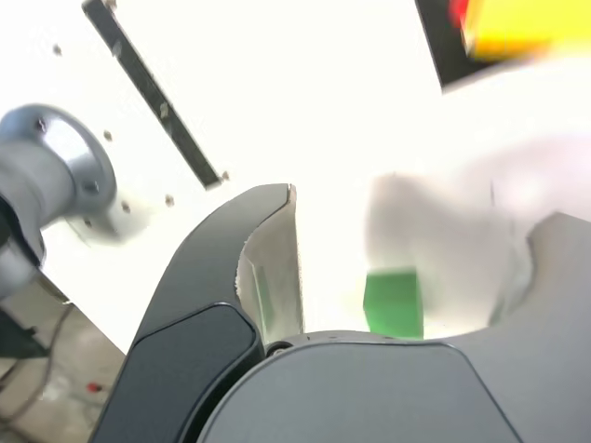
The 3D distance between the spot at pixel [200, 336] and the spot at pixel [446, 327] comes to 297 millimetres.
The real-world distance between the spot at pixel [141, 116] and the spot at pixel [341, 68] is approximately 154 millimetres.
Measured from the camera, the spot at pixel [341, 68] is 219 millimetres away.
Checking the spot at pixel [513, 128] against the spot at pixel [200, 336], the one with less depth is the spot at pixel [200, 336].
